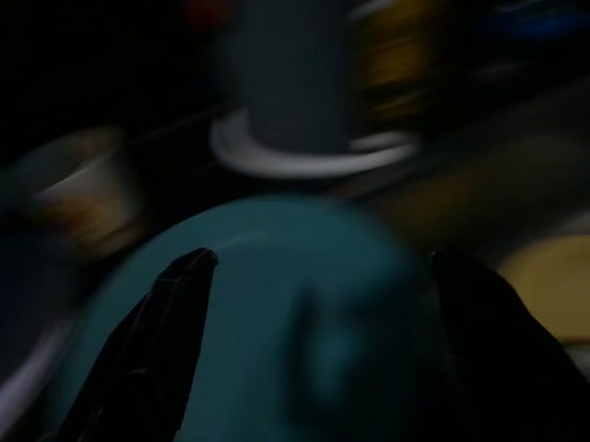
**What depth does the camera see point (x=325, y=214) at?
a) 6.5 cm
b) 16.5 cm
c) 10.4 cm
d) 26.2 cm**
d

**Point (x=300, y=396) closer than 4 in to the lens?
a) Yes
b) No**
b

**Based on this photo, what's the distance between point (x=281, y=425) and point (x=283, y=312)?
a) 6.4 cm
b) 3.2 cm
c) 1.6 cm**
a

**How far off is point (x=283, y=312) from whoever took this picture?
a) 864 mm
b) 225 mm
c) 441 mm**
b

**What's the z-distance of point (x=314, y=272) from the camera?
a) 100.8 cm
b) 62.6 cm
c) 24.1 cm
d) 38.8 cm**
c

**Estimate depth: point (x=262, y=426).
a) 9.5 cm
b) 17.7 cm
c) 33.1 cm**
b

